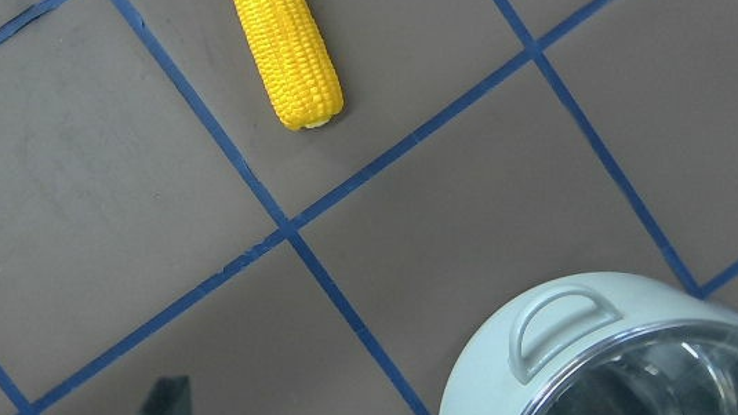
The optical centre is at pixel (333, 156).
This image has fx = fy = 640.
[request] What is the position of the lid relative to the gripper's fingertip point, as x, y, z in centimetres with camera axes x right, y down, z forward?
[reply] [22.7, 10.8, 30.5]
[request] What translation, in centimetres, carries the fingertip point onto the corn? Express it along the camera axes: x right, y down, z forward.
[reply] [-4.4, -13.8, 27.9]
